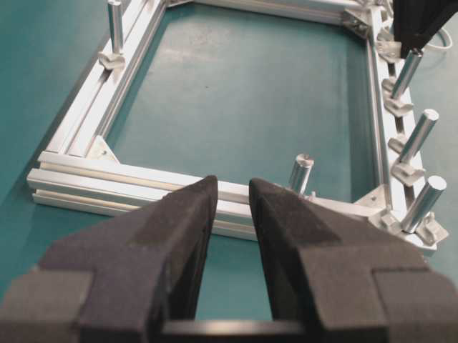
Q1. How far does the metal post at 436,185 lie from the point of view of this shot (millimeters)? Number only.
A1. 302

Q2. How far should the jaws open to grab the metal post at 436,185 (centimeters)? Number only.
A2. 1.1

